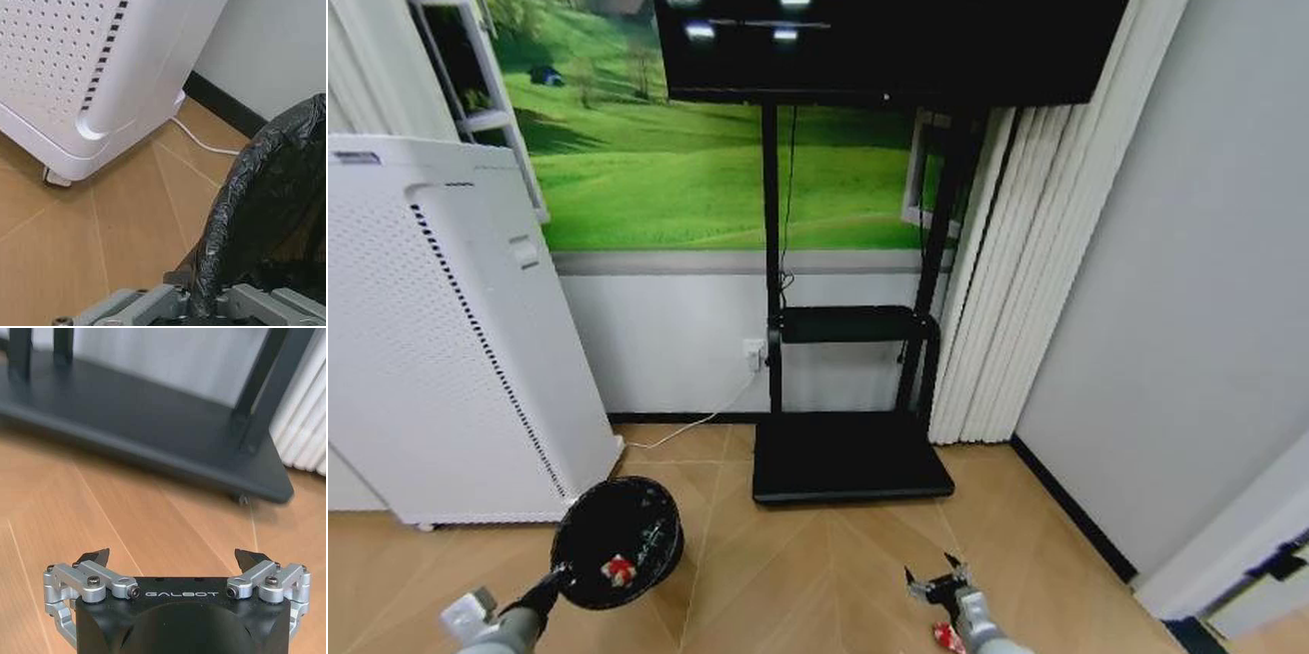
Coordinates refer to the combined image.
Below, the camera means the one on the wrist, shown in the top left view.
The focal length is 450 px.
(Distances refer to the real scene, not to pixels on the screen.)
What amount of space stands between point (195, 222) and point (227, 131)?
334mm

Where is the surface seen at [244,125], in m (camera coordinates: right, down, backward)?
(0.187, -0.085, -1.026)

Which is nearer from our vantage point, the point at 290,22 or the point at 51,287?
the point at 51,287

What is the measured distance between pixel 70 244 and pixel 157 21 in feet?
1.03

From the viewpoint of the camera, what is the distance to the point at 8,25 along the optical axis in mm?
551

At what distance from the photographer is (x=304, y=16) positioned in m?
0.88

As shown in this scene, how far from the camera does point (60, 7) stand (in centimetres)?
50.5

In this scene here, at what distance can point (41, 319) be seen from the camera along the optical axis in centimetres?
51.5

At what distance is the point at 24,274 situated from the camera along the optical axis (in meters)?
0.55

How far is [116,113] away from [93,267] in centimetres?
20.7

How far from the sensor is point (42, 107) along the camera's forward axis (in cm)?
57.8

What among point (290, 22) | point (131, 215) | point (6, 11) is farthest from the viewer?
point (290, 22)

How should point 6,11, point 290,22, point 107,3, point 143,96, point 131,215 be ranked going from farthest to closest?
point 290,22 > point 131,215 > point 143,96 > point 6,11 > point 107,3

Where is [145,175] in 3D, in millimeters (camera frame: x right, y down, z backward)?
(-31, 23, -789)

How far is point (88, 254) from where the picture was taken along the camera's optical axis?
611 millimetres

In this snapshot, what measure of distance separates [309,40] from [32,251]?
66.5 centimetres

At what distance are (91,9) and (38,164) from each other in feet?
0.97

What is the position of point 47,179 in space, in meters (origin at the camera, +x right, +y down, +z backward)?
(-0.166, 0.024, -0.646)

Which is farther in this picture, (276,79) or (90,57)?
(276,79)

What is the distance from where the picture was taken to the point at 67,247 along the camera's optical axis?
0.60 metres

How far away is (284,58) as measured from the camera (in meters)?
0.93

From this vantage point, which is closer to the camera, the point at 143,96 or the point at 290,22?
the point at 143,96

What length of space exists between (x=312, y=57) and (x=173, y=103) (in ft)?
1.06
